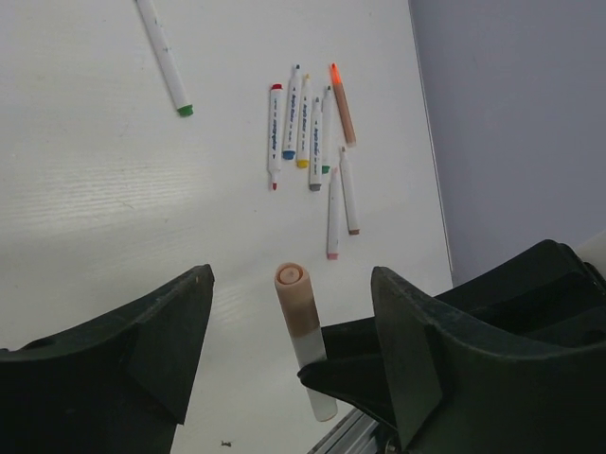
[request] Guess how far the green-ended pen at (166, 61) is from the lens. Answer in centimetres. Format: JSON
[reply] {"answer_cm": 29.2}
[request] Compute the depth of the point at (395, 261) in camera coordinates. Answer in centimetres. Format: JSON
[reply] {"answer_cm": 55.0}
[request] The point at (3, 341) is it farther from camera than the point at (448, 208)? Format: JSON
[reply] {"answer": false}
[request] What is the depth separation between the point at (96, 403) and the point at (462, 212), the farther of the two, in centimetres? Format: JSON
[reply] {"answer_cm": 66.3}
